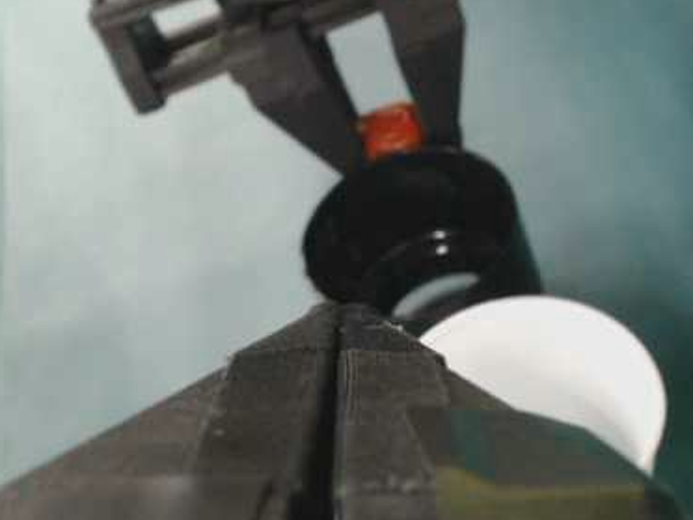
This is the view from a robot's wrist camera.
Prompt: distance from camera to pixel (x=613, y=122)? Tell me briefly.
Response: That's 46.1 cm.

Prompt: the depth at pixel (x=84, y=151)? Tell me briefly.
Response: 56.5 cm from the camera.

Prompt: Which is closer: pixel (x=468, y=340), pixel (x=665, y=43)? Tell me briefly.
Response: Pixel (x=468, y=340) is closest.

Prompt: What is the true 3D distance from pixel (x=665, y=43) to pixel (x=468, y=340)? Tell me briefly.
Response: About 19.4 cm.

